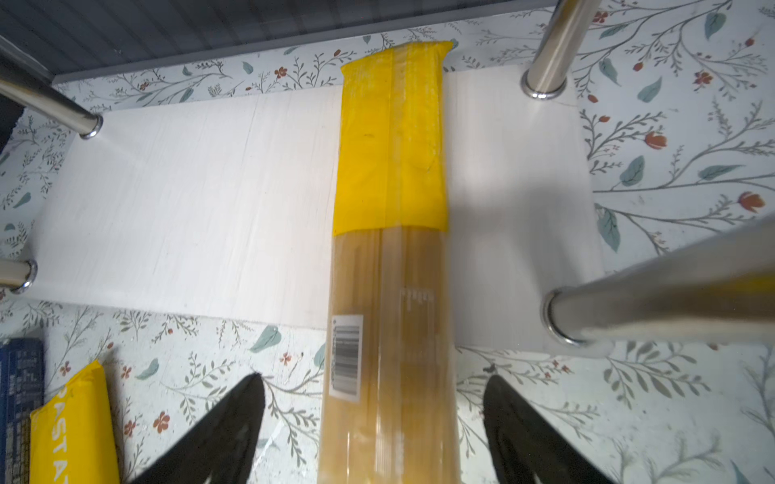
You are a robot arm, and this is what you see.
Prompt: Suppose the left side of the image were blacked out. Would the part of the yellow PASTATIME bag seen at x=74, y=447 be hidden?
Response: yes

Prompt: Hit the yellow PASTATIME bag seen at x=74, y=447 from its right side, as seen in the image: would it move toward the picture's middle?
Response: no

